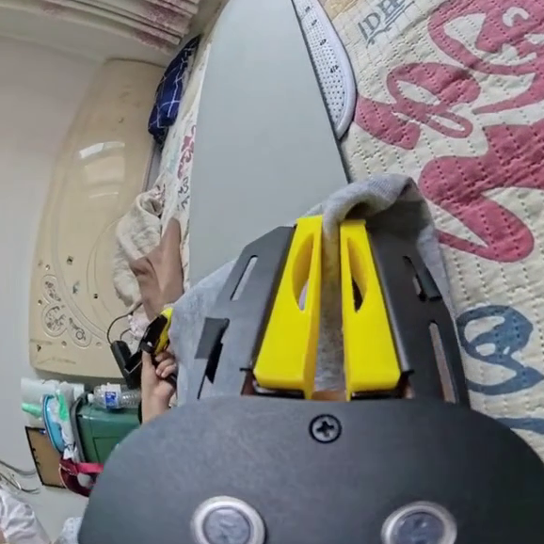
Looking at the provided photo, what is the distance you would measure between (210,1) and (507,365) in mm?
2092

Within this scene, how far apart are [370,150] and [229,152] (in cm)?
31.1

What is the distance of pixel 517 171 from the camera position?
111 millimetres

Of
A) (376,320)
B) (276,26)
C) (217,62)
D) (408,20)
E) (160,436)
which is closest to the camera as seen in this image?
(160,436)

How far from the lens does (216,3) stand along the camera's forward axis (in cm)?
113.9

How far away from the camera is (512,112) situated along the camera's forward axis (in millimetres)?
104

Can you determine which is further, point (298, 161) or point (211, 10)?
point (211, 10)

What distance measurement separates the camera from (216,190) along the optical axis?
47.7cm

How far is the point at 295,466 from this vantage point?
4.5cm

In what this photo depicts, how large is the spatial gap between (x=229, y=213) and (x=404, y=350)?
384 mm

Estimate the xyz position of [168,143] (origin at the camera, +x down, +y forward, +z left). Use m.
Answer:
(-0.632, 1.239, 0.563)

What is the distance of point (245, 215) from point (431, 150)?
25.9cm

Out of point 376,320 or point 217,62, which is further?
point 217,62

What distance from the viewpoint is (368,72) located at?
0.206 m

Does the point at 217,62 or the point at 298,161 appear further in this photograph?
the point at 217,62

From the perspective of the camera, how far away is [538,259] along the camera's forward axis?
0.105m

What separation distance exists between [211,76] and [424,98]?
78.8 cm

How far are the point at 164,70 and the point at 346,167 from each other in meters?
2.196

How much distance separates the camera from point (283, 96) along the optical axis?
315mm

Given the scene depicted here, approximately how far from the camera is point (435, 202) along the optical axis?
0.545ft

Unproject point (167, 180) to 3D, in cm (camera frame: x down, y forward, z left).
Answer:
(-36.9, 106.0, 45.8)

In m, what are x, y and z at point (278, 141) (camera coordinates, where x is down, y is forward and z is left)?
(-0.163, 0.311, -0.004)

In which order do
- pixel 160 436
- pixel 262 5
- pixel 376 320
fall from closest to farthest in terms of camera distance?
pixel 160 436
pixel 376 320
pixel 262 5
